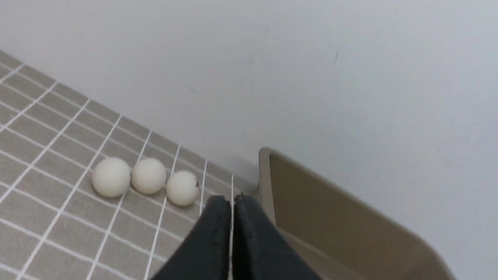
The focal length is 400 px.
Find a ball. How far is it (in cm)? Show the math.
Pixel: (111, 174)
Edges: (111, 157), (111, 197)
Span in the image = 197 - 157 = 40 px
Real span ≈ 4.3 cm
Depth = focal length * real span / span in the image = 400 * 4.3 / 40 = 43.0 cm
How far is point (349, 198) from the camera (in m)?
0.57
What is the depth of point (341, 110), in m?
0.59
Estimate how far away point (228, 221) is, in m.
0.10
